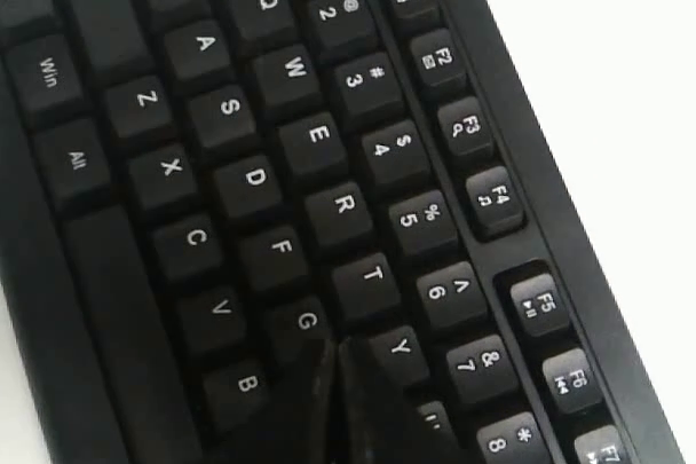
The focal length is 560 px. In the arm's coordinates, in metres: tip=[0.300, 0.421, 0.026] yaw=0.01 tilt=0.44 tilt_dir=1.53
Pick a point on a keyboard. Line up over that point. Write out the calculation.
Keyboard: pixel (251, 173)
Spot straight below the gripper: (332, 398)
Offset right in the image ≈ -0.021 m
Offset up in the image ≈ 0.054 m
Image right, in the arm's axes = (cos(yaw), sin(yaw)) = (cos(0.01), sin(0.01)) = (1.000, 0.010)
Image up, in the arm's axes = (-sin(yaw), cos(yaw)) = (-0.010, 1.000)
Move = offset right × image right + offset up × image up = -0.021 × (1.000, 0.010) + 0.054 × (-0.010, 1.000) = (-0.022, 0.054) m
Goal = tip + move = (0.300, 0.421) + (-0.022, 0.054) = (0.278, 0.475) m
Distance to move = √((-0.022)² + 0.054²) = 0.058 m
Lined up before the move (within 0.02 m)? 0.058 ≥ 0.02, so no
